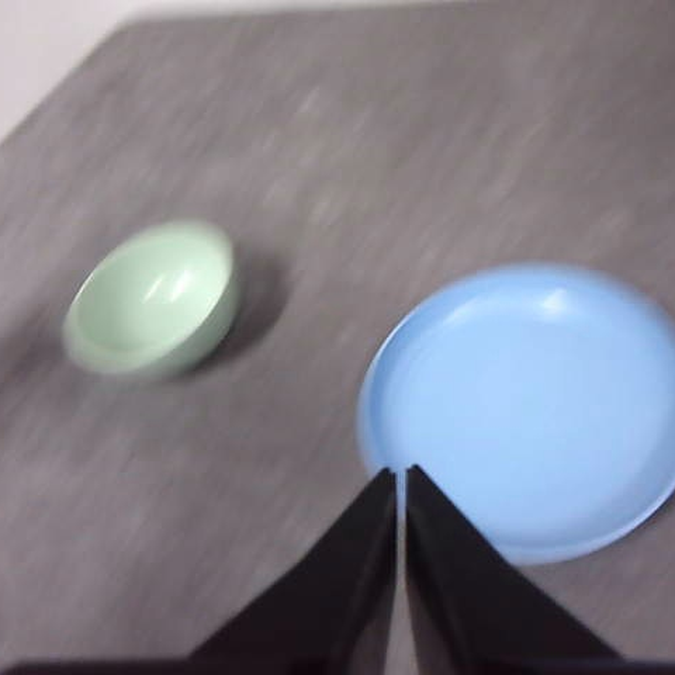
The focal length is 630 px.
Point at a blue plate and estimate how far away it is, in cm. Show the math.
Position in the image: (537, 386)
Endpoints: (406, 318), (673, 490)
Apparent size = √((673 - 406)² + (490 - 318)²) = 318 px
Physical size ≈ 20.3 cm
Distance from the camera = focal length · physical size / apparent size = 630 · 20.3 / 318 = 40.2 cm
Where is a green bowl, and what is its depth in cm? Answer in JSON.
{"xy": [153, 308], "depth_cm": 55.6}
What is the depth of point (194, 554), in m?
0.417
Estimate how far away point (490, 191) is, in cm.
53.3
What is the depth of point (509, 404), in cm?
41.3
